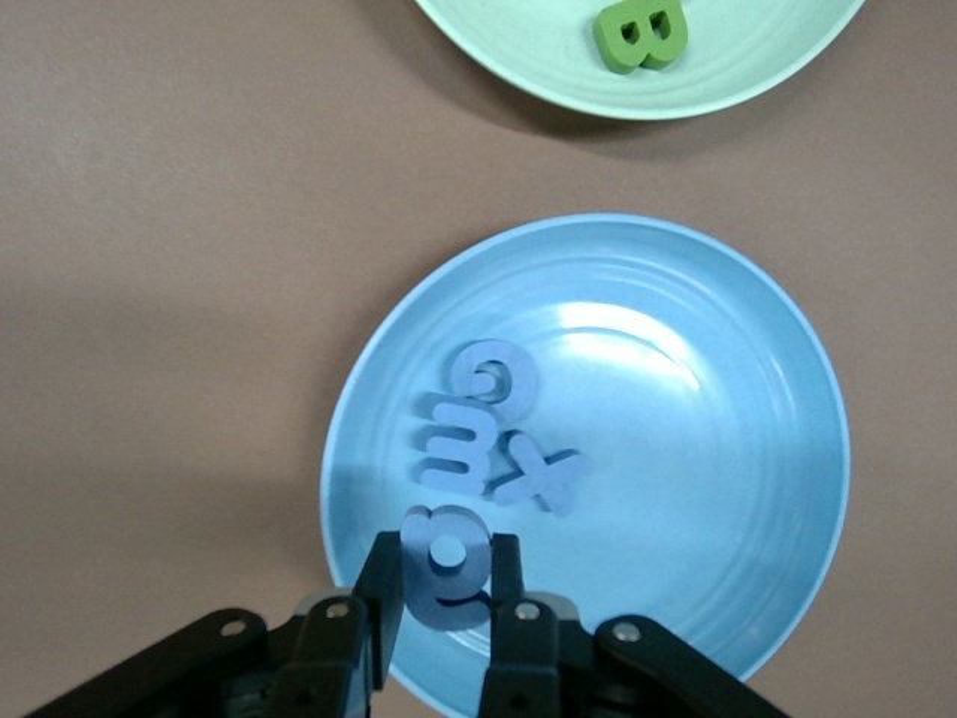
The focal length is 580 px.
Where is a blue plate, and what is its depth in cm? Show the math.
Pixel: (685, 374)
Opposite edges: (355, 368), (848, 484)
Apparent span = √((848 − 355)² + (484 − 368)²) = 506 px
Real span ≈ 18.7 cm
Depth = focal length × real span ÷ apparent span = 580 × 18.7 ÷ 506 = 21.4 cm
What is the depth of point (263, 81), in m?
0.201
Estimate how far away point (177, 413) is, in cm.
20.8
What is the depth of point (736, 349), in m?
0.223
